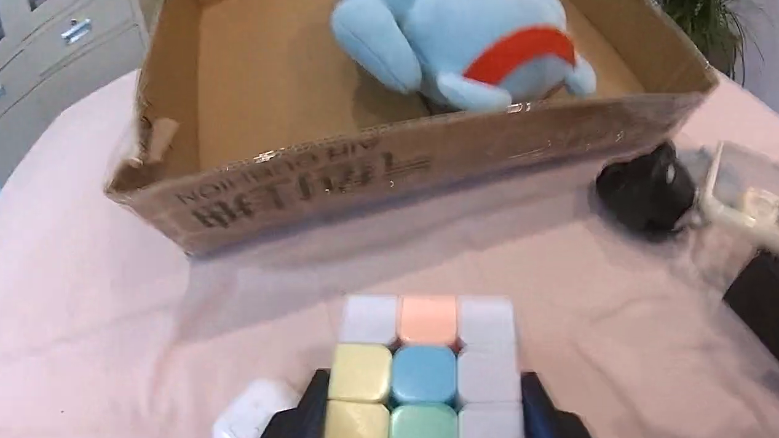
If the image is revealed gradually from the bottom up, which of the pastel puzzle cube at (x=425, y=379) or the light blue plush toy at (x=456, y=25) appears first?
A: the pastel puzzle cube
B: the light blue plush toy
-> A: the pastel puzzle cube
Which vertical line of a 3x3 composition grid lies farther from the small white case at (x=250, y=413): left or right?
A: left
B: right
-> B: right
If the only one of the light blue plush toy at (x=456, y=25) and the pastel puzzle cube at (x=425, y=379) left unmoved is the one nearest the lens, is the pastel puzzle cube at (x=425, y=379) left unmoved?
A: yes
B: no
-> A: yes
If this photo were rotated 180 degrees, would the small white case at (x=250, y=413) end up left of centre?
A: no
B: yes
-> A: no
